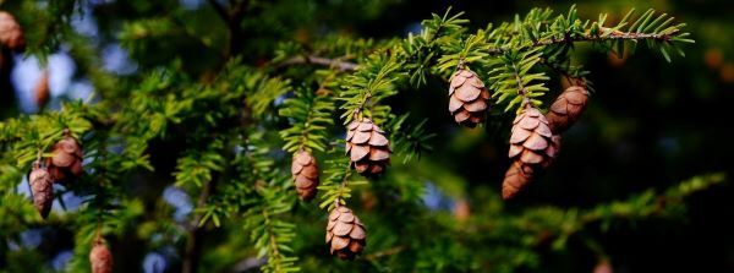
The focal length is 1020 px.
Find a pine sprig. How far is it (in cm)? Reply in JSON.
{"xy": [371, 88], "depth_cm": 37.3}
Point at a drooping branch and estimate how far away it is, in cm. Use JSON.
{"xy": [587, 38], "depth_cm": 35.8}
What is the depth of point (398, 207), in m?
0.518
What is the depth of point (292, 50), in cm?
48.1
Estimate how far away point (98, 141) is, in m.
0.449
